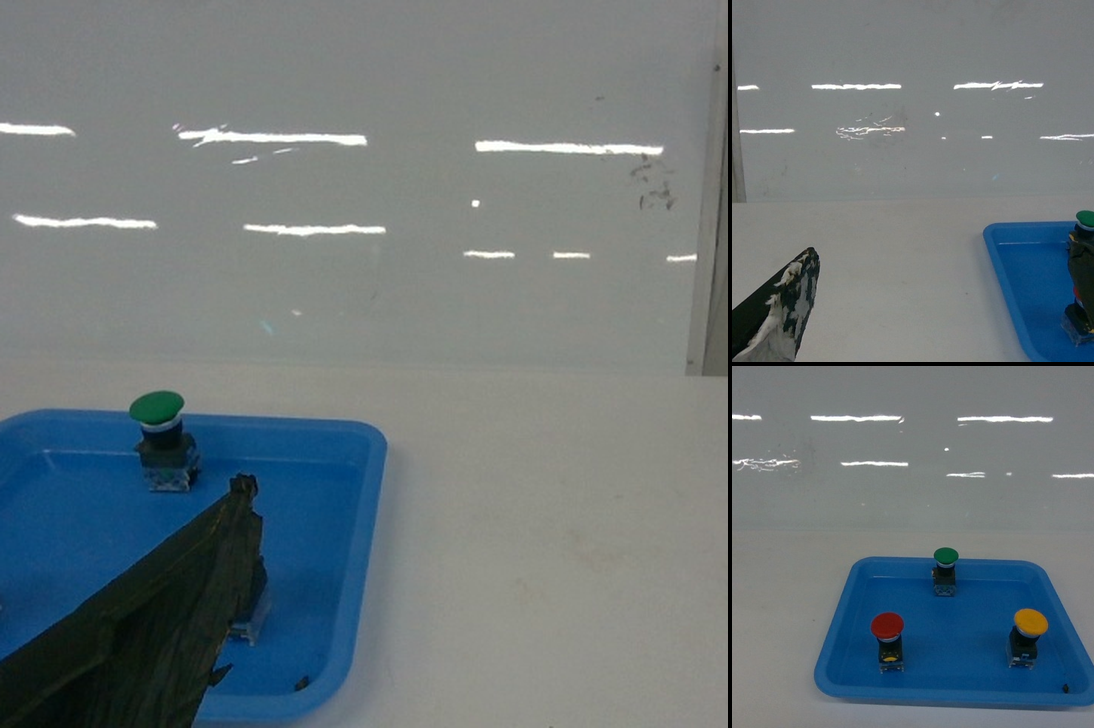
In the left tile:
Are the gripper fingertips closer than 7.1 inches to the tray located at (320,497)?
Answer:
no
